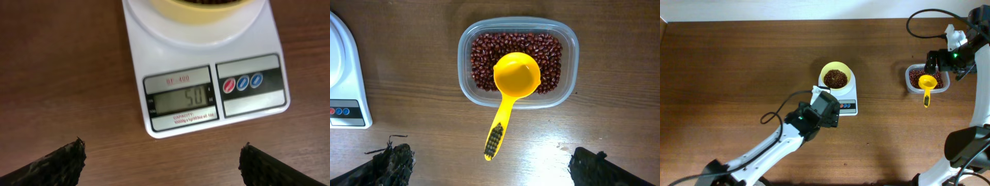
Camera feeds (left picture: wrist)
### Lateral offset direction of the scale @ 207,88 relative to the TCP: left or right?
right

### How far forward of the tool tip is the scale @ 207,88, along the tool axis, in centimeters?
8

